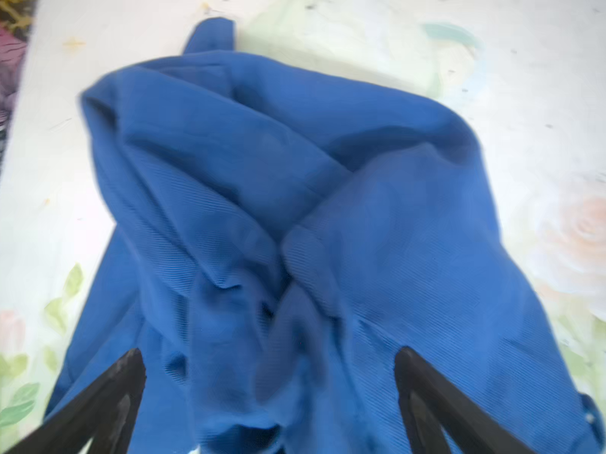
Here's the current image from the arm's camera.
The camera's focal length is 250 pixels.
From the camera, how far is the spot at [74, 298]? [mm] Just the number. 220
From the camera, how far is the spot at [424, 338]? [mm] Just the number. 141
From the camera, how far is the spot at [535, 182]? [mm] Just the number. 237
